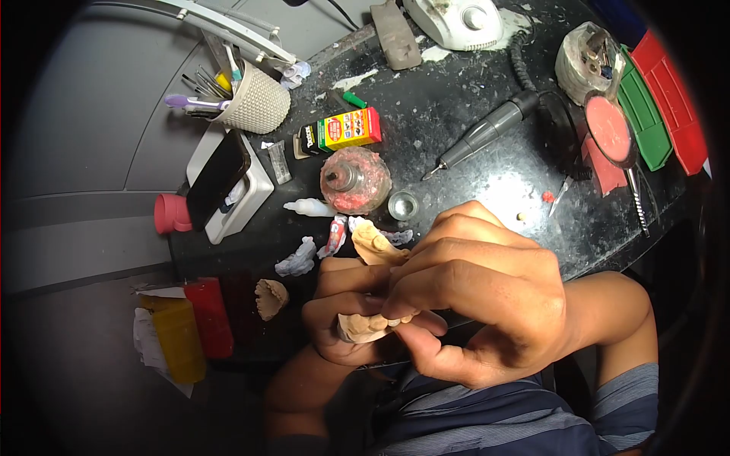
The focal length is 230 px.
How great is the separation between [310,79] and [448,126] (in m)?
0.224

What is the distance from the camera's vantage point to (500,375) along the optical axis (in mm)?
99

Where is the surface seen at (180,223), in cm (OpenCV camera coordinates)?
(-34.9, -3.3, 35.2)

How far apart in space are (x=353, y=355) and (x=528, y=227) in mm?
228

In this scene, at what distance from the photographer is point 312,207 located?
256 millimetres

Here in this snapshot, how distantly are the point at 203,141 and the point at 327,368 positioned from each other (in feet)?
1.356

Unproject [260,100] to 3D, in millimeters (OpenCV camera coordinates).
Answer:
(-135, -189, 254)

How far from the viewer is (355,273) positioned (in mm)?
149

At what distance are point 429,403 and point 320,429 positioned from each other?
0.175 metres

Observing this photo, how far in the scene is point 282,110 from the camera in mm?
300

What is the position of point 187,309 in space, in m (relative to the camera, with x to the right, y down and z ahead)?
(-0.291, 0.116, 0.300)

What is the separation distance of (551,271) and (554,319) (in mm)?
23

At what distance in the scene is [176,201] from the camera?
0.352 meters

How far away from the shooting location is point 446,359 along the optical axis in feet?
0.378

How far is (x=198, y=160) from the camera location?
13.19 inches

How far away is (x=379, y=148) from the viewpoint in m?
0.275

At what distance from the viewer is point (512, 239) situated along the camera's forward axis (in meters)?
0.107

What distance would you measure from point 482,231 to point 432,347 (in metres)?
0.071
